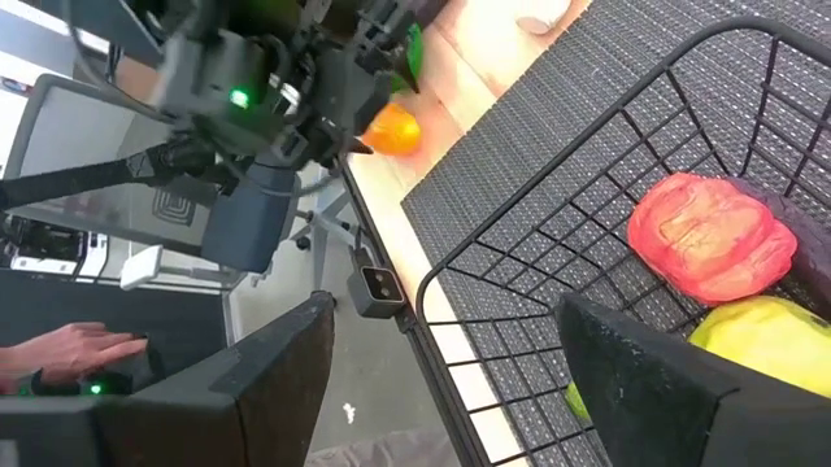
<question>Is the separation between the eggplant and the tool tip below 10 cm?</question>
<answer>No.</answer>
